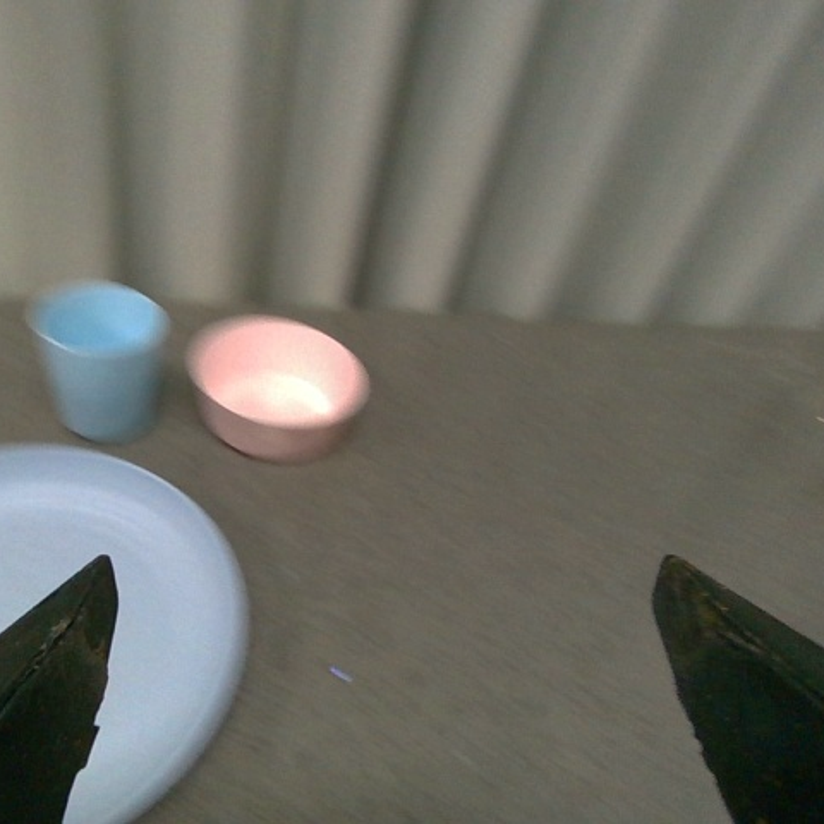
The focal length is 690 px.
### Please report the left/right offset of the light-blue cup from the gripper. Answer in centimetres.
That's 15.5 centimetres left.

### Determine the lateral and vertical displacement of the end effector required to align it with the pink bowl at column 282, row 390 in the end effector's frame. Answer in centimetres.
Move the gripper 3.4 centimetres left and 17.4 centimetres down.

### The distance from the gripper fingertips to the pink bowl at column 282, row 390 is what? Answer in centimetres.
Approximately 43.0 centimetres.

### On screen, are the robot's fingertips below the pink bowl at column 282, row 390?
Yep.

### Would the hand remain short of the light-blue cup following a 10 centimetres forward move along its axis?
yep

